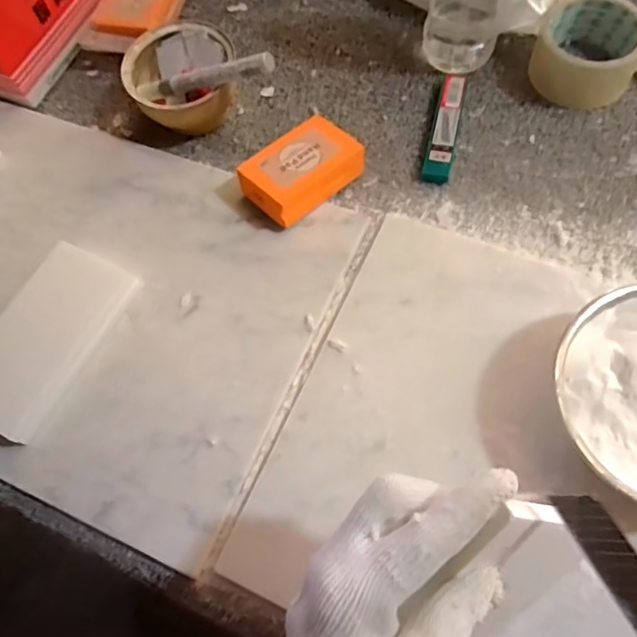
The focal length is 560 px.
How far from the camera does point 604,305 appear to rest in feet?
1.18

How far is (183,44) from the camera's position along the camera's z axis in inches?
20.51

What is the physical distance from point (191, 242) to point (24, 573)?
1.03 metres

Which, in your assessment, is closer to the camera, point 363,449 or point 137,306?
point 363,449

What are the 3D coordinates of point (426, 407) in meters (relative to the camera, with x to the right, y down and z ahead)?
(0.077, 0.064, 0.394)

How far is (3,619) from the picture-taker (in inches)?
44.34

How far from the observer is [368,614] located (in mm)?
217

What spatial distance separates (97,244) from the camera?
468 mm

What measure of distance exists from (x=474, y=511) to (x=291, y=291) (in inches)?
10.03

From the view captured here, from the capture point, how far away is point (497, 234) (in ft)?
1.50

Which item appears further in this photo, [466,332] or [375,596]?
[466,332]

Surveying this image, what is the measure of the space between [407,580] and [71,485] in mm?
275

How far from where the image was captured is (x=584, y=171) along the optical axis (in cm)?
47.7

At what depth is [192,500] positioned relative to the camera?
0.38m

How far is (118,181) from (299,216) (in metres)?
0.17

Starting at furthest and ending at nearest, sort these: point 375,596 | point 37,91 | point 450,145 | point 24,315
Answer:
point 37,91 > point 450,145 > point 24,315 > point 375,596

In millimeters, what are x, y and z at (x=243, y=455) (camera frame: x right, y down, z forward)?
(-53, 98, 393)

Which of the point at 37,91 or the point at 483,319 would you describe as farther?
the point at 37,91

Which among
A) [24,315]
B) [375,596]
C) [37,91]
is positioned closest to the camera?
[375,596]

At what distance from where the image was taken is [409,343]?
41.7cm

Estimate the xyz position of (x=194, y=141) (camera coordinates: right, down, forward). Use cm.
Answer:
(-11.5, -16.5, 53.1)

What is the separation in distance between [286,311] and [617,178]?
0.988ft

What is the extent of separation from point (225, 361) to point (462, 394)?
0.18m
